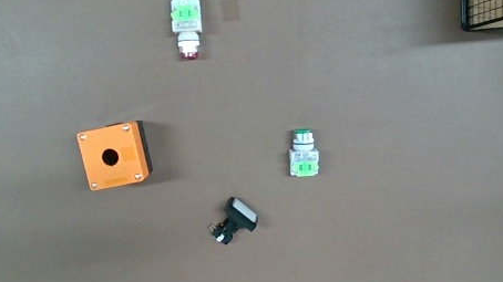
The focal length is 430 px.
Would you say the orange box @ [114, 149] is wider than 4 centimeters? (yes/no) Yes
